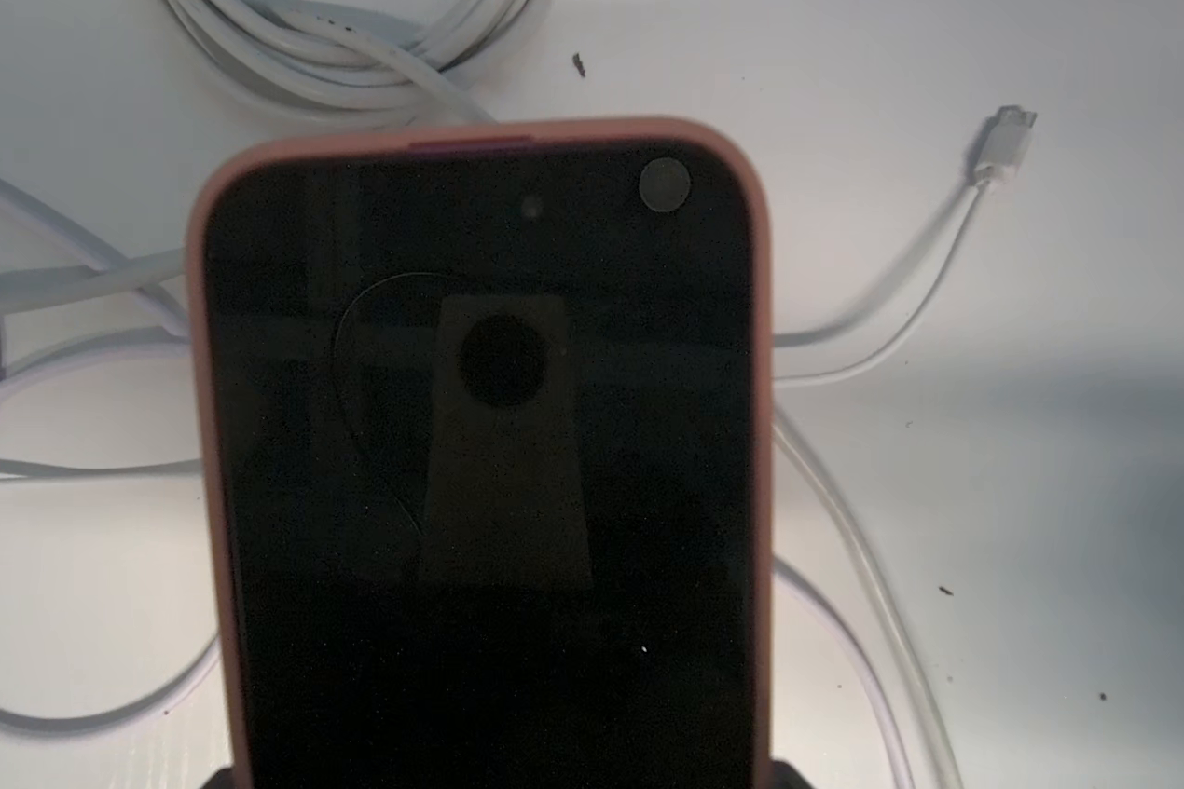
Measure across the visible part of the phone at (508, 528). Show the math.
Actual span ≈ 6.7 cm
Edges: (212, 530), (769, 528)
Span in pixels = √((769 − 212)² + (530 − 528)²) = 557 px
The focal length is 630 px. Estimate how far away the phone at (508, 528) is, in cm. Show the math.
Distance = focal length × actual span ÷ span in pixels = 630 × 6.7 ÷ 557 = 7.6 cm
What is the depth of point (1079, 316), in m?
0.187
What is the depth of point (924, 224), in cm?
18.5
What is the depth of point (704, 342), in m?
0.072
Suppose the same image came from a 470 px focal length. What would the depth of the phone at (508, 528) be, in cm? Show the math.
Distance = focal length × actual span ÷ span in pixels = 470 × 6.7 ÷ 557 = 5.7 cm
